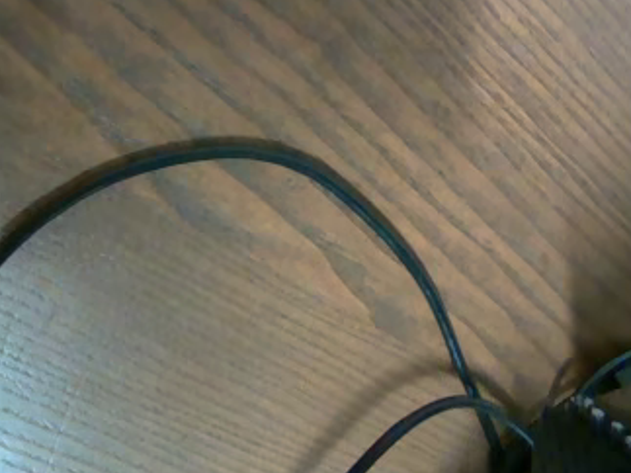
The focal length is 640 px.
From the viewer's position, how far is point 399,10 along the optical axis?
0.215 meters

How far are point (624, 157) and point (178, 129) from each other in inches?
7.52

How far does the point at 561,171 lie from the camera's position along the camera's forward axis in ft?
0.862

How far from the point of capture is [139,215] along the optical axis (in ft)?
0.624

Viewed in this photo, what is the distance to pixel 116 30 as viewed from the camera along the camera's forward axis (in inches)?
6.91

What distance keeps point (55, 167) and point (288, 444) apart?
0.128m

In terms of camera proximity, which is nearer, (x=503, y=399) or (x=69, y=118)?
(x=69, y=118)

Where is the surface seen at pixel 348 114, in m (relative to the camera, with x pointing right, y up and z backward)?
(0.011, 0.041, -0.214)

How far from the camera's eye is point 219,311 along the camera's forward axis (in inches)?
8.23

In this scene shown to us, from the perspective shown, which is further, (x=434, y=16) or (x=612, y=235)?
(x=612, y=235)

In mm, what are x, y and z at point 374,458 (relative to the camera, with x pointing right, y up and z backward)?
(22, -85, -250)

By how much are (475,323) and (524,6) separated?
122 mm

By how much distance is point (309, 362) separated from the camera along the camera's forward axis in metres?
0.229

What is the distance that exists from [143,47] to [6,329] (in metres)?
0.092

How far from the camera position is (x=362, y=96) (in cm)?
21.6

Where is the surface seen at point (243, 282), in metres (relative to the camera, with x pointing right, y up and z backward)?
(-0.025, -0.015, -0.210)

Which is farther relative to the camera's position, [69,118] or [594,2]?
[594,2]

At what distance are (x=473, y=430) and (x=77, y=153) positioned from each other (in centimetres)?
19.4

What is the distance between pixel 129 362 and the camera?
199 mm

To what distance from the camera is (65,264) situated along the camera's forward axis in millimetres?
183

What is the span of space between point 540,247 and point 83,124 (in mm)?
184

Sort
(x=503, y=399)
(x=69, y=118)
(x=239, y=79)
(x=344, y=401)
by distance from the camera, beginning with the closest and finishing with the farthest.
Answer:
(x=69, y=118), (x=239, y=79), (x=344, y=401), (x=503, y=399)

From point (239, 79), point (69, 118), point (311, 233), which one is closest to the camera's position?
point (69, 118)
